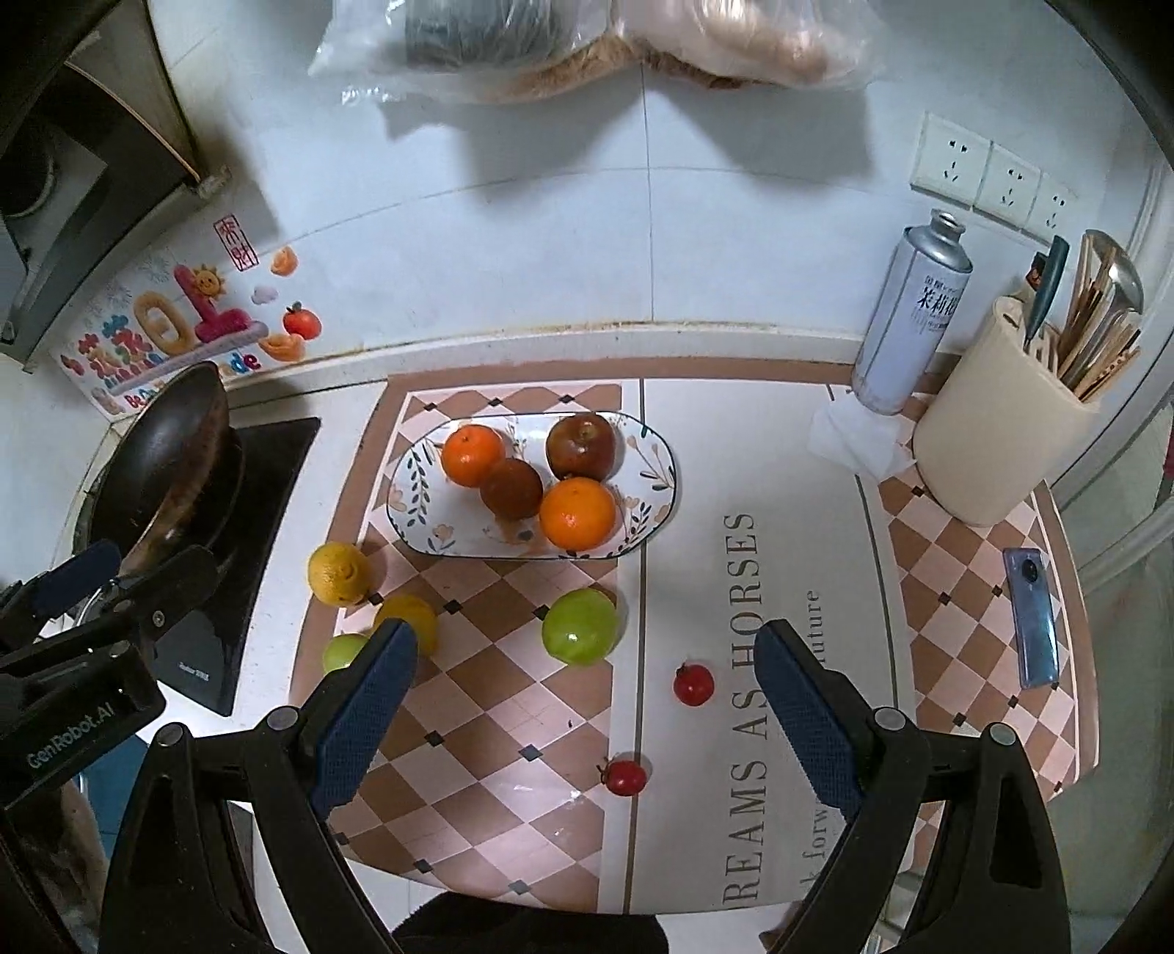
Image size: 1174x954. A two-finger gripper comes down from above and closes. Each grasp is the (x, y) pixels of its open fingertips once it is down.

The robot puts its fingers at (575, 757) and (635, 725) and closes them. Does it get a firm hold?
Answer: No

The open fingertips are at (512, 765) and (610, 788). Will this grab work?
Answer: No

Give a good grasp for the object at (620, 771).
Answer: [[618, 749], [624, 807]]

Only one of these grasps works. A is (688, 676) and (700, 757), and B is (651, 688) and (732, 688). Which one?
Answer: B

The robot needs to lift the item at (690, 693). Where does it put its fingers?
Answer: [[667, 662], [716, 709]]

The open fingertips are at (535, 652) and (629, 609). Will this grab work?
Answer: Yes

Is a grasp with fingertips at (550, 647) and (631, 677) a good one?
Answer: No

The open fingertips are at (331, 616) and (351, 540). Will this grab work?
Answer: Yes

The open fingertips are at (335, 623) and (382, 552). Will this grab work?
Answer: No

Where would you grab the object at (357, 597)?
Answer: [[322, 613], [365, 542]]

